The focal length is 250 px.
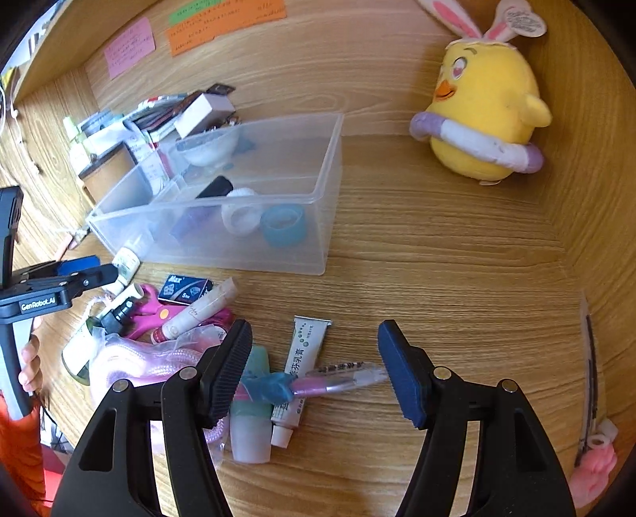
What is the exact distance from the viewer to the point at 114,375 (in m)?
0.114

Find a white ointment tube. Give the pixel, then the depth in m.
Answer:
(303, 360), 0.130 m

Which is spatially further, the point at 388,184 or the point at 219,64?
the point at 219,64

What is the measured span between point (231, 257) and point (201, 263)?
4.0cm

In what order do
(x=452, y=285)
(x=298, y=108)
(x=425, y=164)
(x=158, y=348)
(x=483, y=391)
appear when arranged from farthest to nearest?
(x=298, y=108), (x=425, y=164), (x=452, y=285), (x=158, y=348), (x=483, y=391)

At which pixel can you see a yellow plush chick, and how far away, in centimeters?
[485,115], 15.2 centimeters

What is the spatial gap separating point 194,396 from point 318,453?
8.3 centimetres

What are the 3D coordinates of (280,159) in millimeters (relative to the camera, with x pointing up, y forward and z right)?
(126, 275, -39)

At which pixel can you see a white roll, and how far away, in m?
(238,216), 0.146 m

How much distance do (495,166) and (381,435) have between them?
242 mm

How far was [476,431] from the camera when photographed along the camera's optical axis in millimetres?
92

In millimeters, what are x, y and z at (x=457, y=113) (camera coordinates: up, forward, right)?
(144, 172, 138)

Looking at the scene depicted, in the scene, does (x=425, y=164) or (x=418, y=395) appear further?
(x=425, y=164)

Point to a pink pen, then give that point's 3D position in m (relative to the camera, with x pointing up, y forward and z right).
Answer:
(338,379), at (-0.060, 0.117, 0.013)

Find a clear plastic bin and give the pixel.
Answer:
(318, 187)

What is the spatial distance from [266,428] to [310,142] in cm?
26.5

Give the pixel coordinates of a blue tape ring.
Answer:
(283,224)

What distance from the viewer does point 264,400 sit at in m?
0.107

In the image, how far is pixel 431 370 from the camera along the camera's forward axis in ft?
0.241

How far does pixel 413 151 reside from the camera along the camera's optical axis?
0.960ft

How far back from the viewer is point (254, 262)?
0.610 feet

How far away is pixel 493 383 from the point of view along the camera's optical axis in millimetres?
107

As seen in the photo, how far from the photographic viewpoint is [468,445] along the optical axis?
0.088 metres
